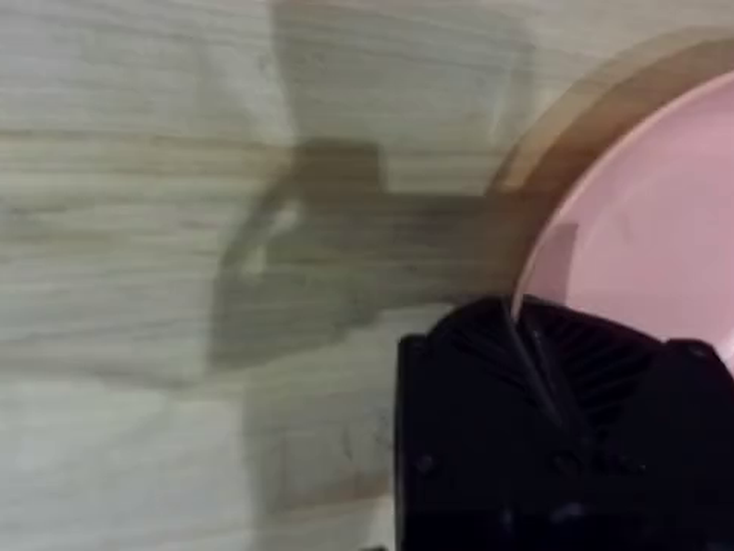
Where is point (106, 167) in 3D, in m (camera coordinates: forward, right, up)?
(0.153, -0.070, 0.029)

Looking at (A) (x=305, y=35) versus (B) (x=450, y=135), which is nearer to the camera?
(A) (x=305, y=35)

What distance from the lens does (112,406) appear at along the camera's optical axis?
0.187m

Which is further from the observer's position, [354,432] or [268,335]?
[354,432]

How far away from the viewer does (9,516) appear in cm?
19.5

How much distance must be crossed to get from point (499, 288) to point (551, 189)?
0.136 ft

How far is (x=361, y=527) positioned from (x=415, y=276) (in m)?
0.129

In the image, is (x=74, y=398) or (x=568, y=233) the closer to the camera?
(x=74, y=398)

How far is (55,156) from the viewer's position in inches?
5.83

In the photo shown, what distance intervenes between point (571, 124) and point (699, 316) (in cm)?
10.9

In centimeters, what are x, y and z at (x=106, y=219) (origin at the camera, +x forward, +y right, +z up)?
(15.9, -7.3, 1.6)

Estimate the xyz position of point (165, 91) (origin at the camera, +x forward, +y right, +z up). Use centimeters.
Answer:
(14.8, -5.3, 4.8)

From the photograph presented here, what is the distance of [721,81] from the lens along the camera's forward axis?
0.618ft

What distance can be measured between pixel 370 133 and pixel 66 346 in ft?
0.372

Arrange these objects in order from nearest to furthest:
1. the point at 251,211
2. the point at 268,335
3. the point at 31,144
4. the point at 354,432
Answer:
the point at 31,144 → the point at 251,211 → the point at 268,335 → the point at 354,432

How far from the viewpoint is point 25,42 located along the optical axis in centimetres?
13.5

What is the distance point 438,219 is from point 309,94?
61 mm

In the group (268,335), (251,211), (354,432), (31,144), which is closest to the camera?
(31,144)

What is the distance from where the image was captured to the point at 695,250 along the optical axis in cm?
21.9

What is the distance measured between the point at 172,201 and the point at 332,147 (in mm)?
49

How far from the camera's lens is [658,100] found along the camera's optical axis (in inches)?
7.65

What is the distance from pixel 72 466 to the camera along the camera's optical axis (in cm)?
19.3

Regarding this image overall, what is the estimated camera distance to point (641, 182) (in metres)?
0.203
